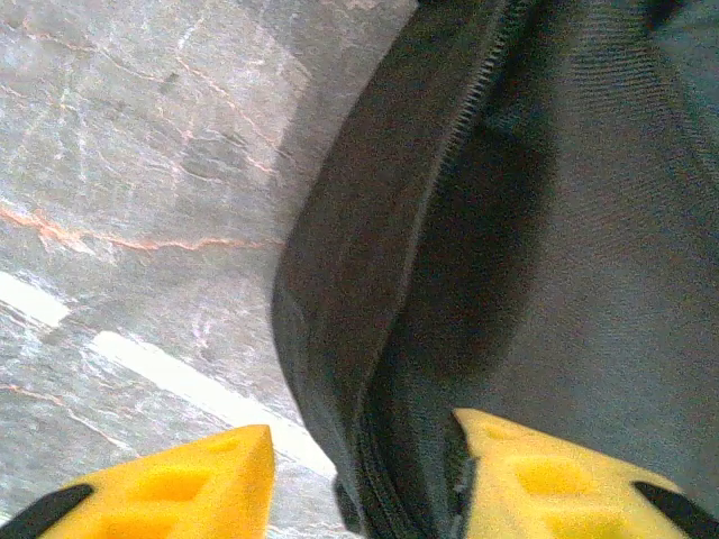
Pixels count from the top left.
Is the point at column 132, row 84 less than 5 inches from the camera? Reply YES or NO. NO
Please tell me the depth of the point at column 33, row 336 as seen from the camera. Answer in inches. 7.3 inches
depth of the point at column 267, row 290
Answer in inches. 8.3 inches
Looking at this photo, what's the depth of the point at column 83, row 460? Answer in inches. 8.0 inches
